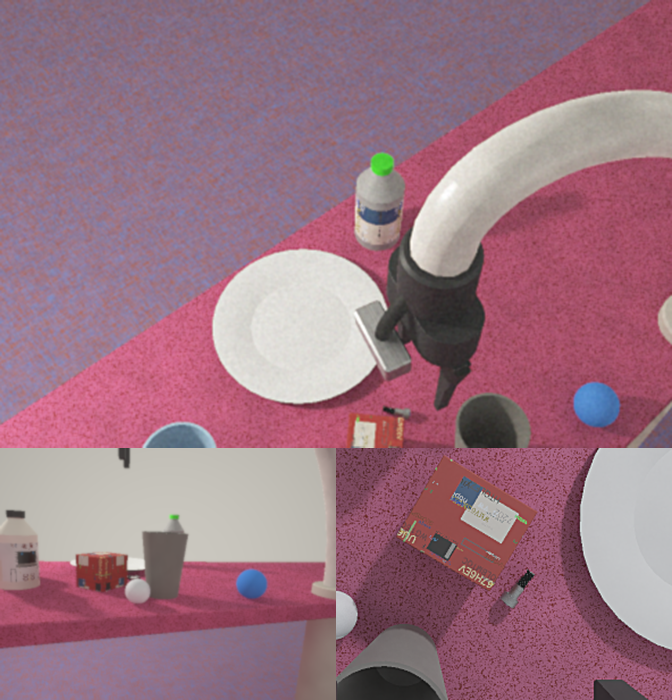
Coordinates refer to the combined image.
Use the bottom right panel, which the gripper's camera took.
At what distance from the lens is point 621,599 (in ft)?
1.130

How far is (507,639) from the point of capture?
351 mm

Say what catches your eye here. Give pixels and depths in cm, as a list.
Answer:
- bolt [516,590]: 33.2 cm
- box [466,523]: 26.5 cm
- cup [393,696]: 32.3 cm

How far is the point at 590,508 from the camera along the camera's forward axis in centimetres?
32.7

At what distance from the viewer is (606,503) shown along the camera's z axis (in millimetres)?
331

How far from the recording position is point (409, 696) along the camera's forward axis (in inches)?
12.81

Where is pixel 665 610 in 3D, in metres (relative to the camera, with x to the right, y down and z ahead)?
(0.137, 0.031, 0.356)

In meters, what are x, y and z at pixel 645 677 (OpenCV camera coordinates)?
(0.125, 0.092, 0.376)

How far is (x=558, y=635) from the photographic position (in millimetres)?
357

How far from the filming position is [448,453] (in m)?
0.316

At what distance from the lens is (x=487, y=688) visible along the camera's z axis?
0.356 m
